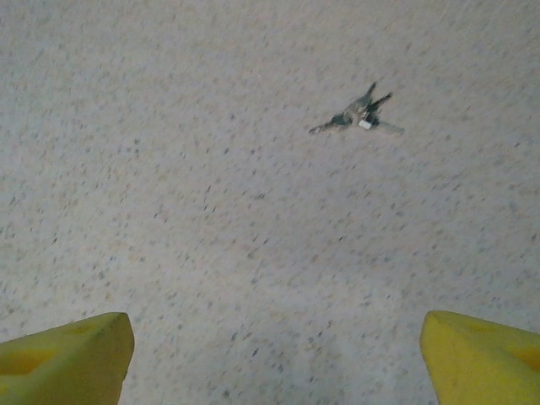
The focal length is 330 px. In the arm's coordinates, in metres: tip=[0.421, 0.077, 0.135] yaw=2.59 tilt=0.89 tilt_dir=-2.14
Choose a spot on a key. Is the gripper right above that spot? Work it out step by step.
Key: at (359, 116)
Where the gripper would land: (271, 344)
Offset right in the image ≈ 0.073 m
Offset up in the image ≈ 0.172 m
Image right, in the arm's axes = (cos(yaw), sin(yaw)) = (cos(2.59), sin(2.59)) = (-0.852, 0.524)
Image up, in the arm's axes = (-sin(yaw), cos(yaw)) = (-0.524, -0.852)
Move = offset right × image right + offset up × image up = 0.073 × (-0.852, 0.524) + 0.172 × (-0.524, -0.852) = (-0.152, -0.108) m
Target = tip + move = (0.421, 0.077) + (-0.152, -0.108) = (0.269, -0.031) m
Length of the move = √((-0.152)² + (-0.108)²) = 0.186 m
Lined up (within 0.02 m)? 0.186 ≥ 0.02, so no
